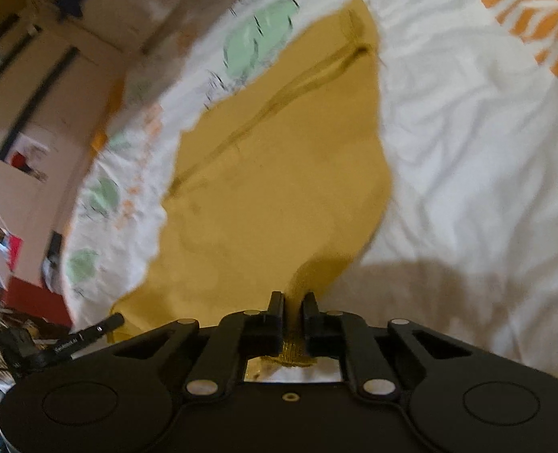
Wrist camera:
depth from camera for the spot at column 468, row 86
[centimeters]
Around 17cm.

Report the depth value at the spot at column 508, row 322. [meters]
Around 0.11m.

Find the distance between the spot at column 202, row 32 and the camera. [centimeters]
Around 93cm.

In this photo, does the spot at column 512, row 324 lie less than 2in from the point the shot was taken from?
No.

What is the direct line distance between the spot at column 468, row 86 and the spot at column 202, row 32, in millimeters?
Around 1068mm.

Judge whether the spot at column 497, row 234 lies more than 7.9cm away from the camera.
Yes.

